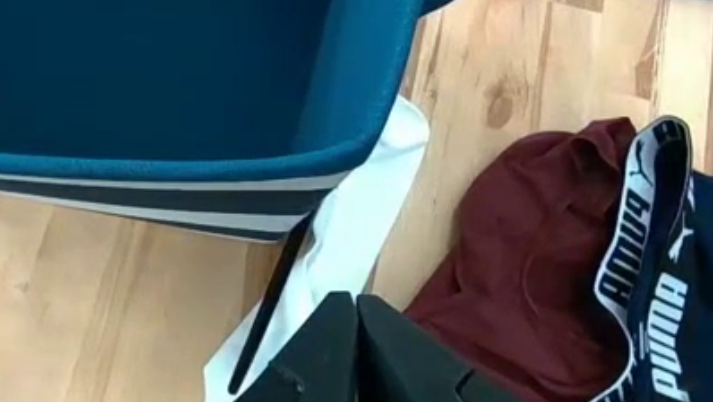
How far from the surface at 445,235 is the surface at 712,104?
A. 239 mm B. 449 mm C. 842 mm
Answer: A. 239 mm
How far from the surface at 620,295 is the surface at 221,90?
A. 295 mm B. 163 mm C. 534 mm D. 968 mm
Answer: A. 295 mm
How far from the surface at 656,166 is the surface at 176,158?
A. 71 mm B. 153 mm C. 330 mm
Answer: C. 330 mm
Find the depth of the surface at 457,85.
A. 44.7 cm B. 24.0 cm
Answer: A. 44.7 cm
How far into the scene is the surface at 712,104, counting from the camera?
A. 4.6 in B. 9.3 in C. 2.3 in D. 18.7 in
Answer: D. 18.7 in
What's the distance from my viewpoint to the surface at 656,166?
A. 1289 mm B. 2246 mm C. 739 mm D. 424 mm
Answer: D. 424 mm
